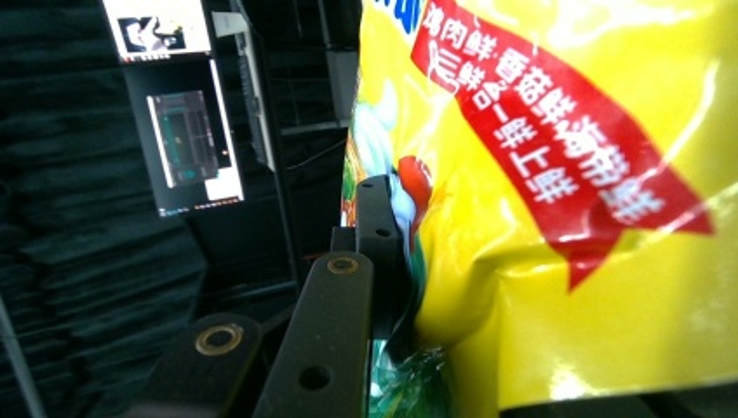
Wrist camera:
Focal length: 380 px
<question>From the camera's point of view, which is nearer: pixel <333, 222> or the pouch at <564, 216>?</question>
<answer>The pouch at <564, 216></answer>
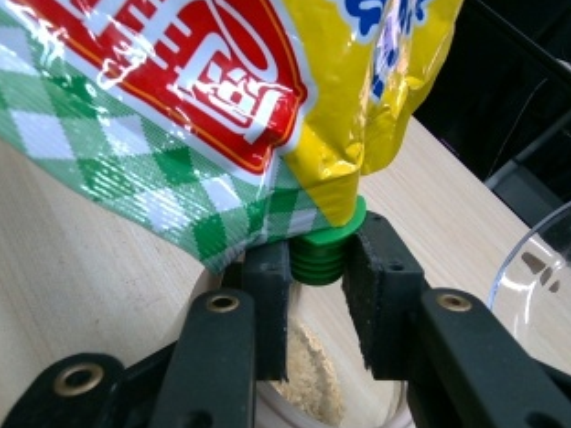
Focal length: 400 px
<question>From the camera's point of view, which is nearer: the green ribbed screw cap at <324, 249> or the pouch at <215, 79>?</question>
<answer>The pouch</answer>
